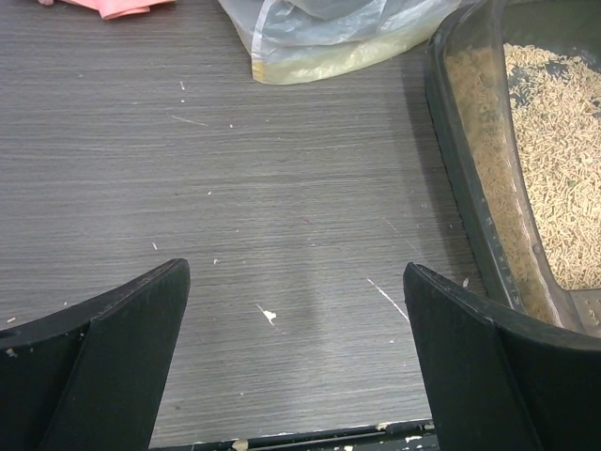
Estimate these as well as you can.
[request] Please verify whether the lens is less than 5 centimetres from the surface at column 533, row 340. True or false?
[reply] false
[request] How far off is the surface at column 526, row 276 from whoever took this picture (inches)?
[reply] In camera coordinates, the surface at column 526, row 276 has a depth of 10.8 inches.
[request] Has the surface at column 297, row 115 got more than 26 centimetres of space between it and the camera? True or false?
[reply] true
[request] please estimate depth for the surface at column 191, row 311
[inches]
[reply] The z-distance from the camera to the surface at column 191, row 311 is 12.6 inches.
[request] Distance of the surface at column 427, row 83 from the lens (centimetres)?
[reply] The depth of the surface at column 427, row 83 is 36.3 centimetres.
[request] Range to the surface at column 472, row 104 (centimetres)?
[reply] The surface at column 472, row 104 sits 30.2 centimetres from the camera.
